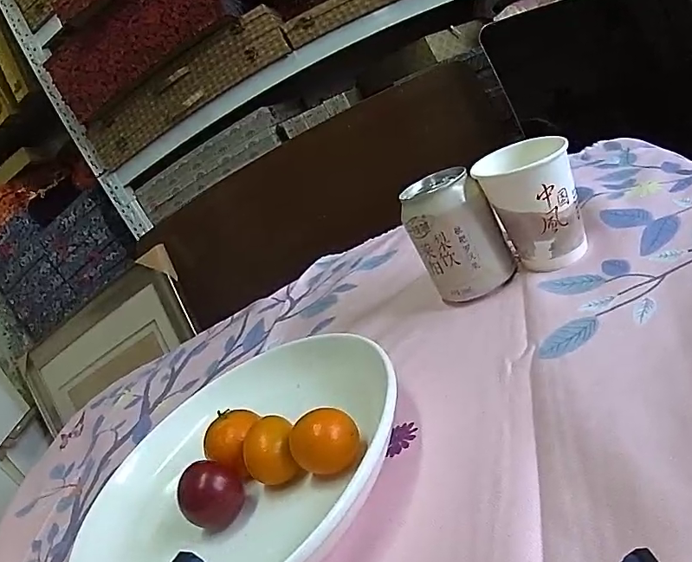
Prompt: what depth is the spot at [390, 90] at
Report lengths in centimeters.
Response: 110.9 centimeters

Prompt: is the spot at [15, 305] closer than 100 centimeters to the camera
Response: no

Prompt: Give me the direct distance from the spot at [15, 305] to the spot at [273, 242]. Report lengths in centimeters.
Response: 96.4 centimeters

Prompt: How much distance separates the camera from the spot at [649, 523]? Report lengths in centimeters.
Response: 15.5 centimeters

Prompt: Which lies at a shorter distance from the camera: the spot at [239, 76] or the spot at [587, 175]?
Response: the spot at [587, 175]

